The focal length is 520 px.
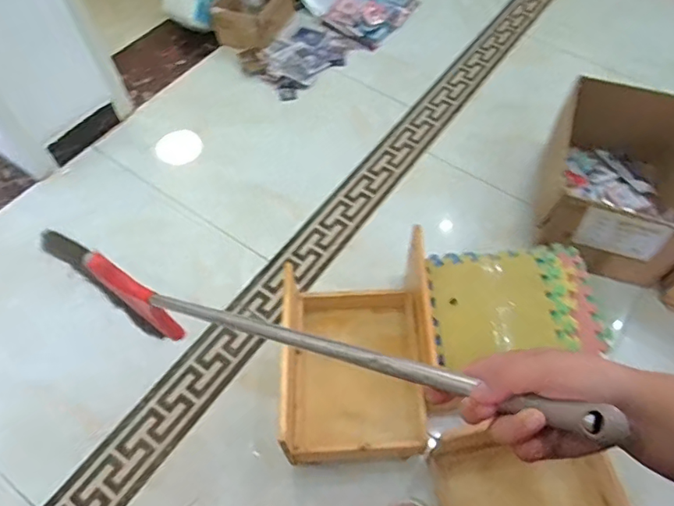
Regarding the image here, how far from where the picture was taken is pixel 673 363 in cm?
128.6

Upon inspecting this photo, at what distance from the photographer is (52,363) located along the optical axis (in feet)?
4.570

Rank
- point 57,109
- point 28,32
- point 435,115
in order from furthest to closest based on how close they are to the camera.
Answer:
point 435,115 → point 57,109 → point 28,32

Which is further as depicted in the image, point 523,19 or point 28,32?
point 523,19

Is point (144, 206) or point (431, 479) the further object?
point (144, 206)

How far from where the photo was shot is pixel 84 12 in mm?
1559

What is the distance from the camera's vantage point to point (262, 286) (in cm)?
149.4

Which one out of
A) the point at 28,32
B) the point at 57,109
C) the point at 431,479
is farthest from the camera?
the point at 57,109

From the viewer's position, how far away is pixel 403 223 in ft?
5.563

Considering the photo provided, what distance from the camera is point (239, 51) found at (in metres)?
1.955

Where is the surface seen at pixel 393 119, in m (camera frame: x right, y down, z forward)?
(0.218, -0.510, 1.969)

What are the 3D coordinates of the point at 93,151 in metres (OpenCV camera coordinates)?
(-0.787, -0.332, 1.737)

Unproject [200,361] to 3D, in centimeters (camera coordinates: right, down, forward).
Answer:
(-35.2, 28.1, 138.1)

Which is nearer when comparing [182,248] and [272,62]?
[182,248]

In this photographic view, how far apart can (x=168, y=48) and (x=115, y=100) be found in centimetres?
38.4

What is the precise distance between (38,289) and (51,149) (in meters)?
0.443

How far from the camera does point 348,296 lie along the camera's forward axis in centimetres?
137.2

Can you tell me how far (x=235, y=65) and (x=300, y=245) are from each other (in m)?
0.814

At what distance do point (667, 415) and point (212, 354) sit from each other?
1192 mm

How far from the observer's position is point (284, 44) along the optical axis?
1.969 metres

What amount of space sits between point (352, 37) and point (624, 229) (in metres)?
1.236

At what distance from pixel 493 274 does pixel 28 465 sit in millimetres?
1205

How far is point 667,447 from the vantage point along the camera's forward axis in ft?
1.156
